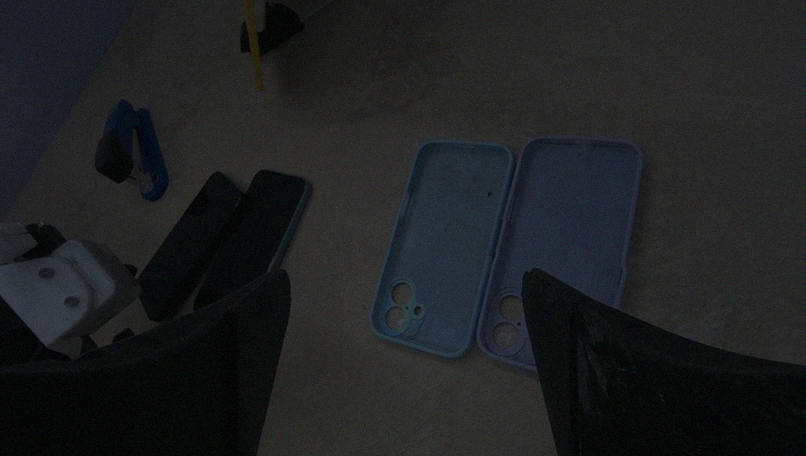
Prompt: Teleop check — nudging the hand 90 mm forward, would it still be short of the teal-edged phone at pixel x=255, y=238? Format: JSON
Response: {"answer": true}

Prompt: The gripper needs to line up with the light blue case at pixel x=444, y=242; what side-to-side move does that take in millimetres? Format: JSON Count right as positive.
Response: {"right_mm": 25}

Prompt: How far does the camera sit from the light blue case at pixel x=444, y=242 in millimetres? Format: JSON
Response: {"answer_mm": 292}

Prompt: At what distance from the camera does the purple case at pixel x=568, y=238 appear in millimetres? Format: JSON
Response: {"answer_mm": 258}

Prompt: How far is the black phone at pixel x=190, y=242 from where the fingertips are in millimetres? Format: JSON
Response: {"answer_mm": 325}

